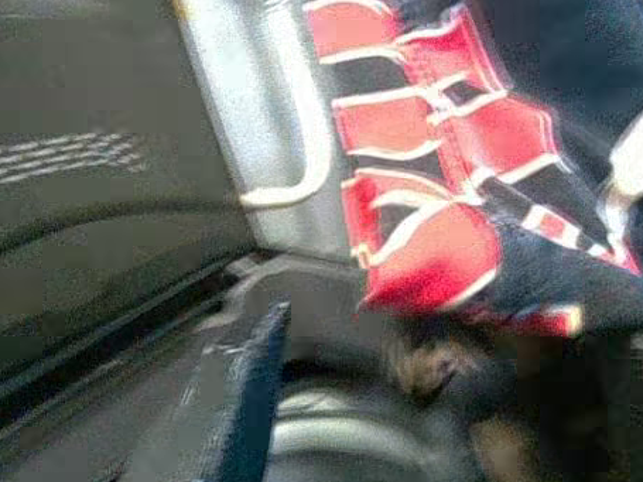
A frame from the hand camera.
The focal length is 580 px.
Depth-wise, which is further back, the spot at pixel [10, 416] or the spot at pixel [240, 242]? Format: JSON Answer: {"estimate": "spot at pixel [240, 242]"}
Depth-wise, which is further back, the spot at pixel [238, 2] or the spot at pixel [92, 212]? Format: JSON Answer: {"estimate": "spot at pixel [238, 2]"}
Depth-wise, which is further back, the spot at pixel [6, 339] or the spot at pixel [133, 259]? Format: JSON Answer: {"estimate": "spot at pixel [133, 259]"}
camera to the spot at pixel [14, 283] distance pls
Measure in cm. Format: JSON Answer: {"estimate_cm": 39.4}
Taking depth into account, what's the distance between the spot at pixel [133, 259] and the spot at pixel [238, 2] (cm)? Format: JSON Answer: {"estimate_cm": 48.1}
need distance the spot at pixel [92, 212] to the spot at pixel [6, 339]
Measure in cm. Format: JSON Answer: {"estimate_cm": 10.3}
